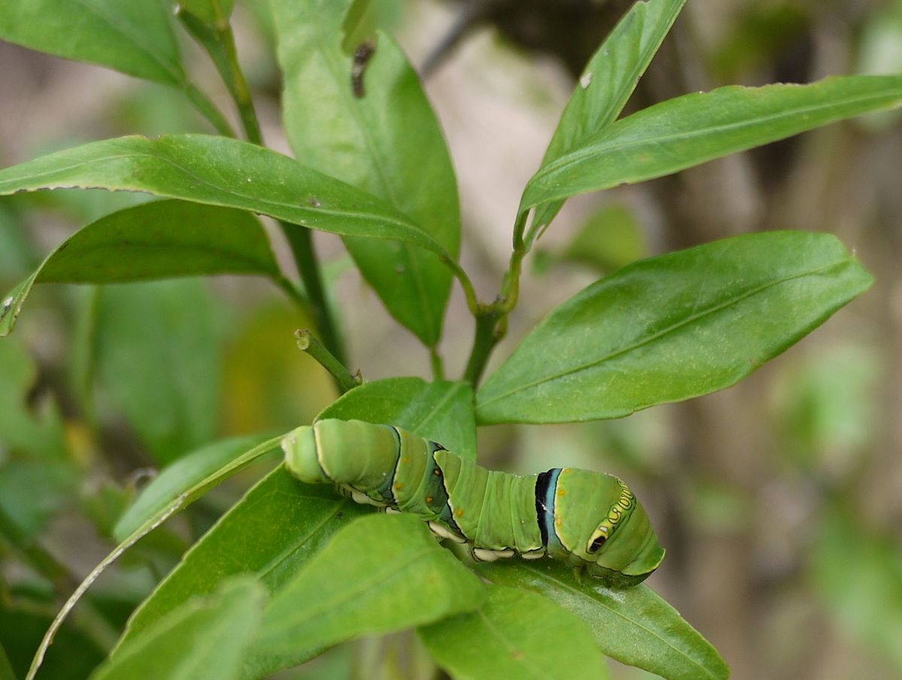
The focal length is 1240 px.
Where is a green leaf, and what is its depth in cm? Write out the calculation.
Pixel: (673, 329)
Edge pixels: (476, 405), (852, 258)
Apparent span = √((852 - 476)² + (405 - 258)²) = 404 px
True span ≈ 4.6 cm
Distance from the camera = focal length · true span / apparent span = 1240 · 4.6 / 404 = 14.1 cm
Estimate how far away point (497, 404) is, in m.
0.147
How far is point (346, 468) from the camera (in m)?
0.135
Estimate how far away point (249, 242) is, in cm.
15.8
